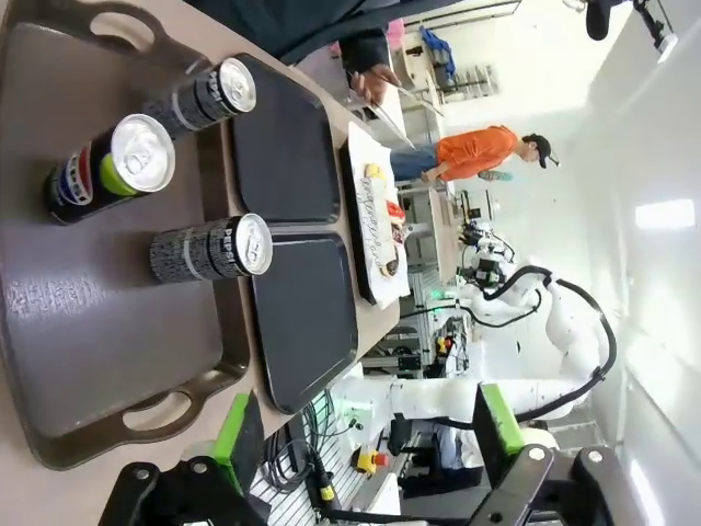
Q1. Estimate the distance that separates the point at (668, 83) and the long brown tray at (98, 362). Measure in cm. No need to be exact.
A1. 389 centimetres

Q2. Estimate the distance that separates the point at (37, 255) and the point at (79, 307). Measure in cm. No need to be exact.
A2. 6 centimetres

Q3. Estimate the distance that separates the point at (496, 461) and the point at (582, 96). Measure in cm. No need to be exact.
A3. 541 centimetres

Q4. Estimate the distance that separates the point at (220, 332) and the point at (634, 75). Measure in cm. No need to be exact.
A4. 429 centimetres

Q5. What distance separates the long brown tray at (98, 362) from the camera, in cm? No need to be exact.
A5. 28 centimetres

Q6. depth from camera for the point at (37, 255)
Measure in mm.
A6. 241 millimetres

